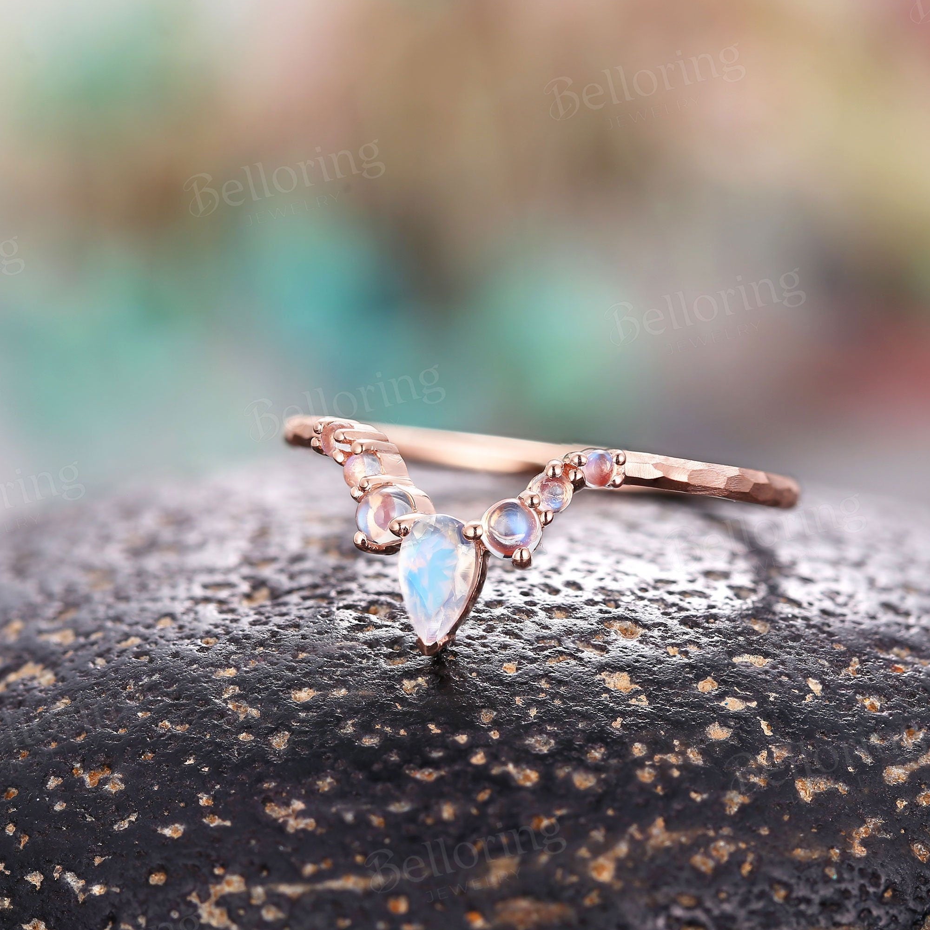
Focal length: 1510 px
How far would I have to move to get from the milky white gemstone at 437,575 to the ring at 507,522 in a straight line (metres)?
Answer:
about 0.003 meters
What's the range from the camera to the milky white gemstone at 437,575 (metres)?
Answer:
about 0.052 meters
How far from the surface at 473,557 is the surface at 572,739 (metres)?
Answer:
about 0.007 meters
